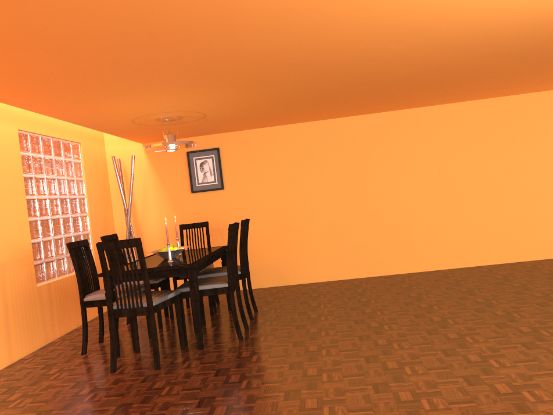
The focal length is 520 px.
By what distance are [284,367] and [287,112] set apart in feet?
8.38

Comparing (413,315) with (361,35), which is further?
(413,315)

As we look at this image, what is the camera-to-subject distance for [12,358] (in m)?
3.63

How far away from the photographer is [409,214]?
5.44 m

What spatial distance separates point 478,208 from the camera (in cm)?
538

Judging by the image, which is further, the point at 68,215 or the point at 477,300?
the point at 68,215

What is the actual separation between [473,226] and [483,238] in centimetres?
17

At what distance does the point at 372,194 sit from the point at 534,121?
1.80m

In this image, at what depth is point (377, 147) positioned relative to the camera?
544 centimetres

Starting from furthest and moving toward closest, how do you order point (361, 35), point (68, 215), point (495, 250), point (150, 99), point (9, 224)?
point (495, 250)
point (68, 215)
point (9, 224)
point (150, 99)
point (361, 35)

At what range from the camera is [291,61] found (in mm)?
2969

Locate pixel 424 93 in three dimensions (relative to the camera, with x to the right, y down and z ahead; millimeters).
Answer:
(1308, -1010, 4569)

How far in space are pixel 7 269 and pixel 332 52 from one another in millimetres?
2725

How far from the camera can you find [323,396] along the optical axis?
2.39 meters

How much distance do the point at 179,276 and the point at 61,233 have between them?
1710 millimetres

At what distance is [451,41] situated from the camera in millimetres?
2959

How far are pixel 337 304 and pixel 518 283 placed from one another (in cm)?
151

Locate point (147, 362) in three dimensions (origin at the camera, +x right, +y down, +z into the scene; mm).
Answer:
(-822, 984, 3270)

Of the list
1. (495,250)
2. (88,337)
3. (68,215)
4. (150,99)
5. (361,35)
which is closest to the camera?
(361,35)

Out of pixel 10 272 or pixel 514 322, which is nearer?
pixel 514 322

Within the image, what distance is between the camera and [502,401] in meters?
2.13

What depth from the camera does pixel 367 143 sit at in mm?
5452

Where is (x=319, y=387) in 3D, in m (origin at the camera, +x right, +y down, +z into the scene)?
(0.21, 0.88, 2.51)
